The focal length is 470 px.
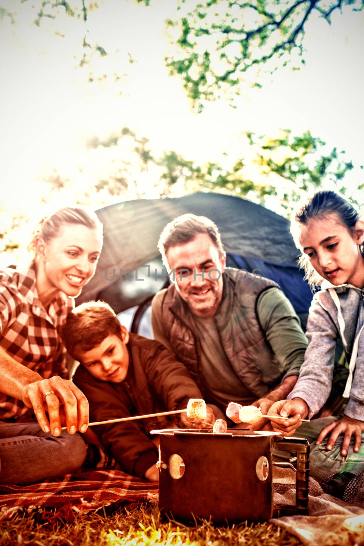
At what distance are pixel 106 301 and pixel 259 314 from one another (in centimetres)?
119

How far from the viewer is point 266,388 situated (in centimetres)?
330

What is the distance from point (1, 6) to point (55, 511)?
4.30m

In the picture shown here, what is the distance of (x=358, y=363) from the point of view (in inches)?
108

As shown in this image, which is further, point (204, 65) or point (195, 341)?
point (204, 65)

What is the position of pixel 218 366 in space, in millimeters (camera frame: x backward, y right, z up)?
(-3445, 268, -689)

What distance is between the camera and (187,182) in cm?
470

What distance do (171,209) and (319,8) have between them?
98.2 inches

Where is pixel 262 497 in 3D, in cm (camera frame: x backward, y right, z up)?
(-171, 29, -82)

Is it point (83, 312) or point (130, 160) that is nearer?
point (83, 312)

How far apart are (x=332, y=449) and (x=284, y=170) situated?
3303mm

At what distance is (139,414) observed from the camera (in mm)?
3346

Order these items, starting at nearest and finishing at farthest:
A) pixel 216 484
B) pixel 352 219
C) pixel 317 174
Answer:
1. pixel 216 484
2. pixel 352 219
3. pixel 317 174

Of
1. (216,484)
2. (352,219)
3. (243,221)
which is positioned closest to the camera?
(216,484)

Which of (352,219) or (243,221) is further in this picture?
(243,221)

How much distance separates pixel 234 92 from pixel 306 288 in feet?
6.59

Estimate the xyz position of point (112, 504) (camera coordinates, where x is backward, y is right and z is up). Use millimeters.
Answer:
(-2053, -305, -1016)

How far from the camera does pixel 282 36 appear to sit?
4.46 meters

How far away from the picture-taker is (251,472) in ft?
5.55

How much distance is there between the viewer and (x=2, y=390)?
2115 mm

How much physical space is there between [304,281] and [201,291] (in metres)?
0.89

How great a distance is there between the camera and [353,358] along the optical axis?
2809 mm

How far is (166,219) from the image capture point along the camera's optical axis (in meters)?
3.88
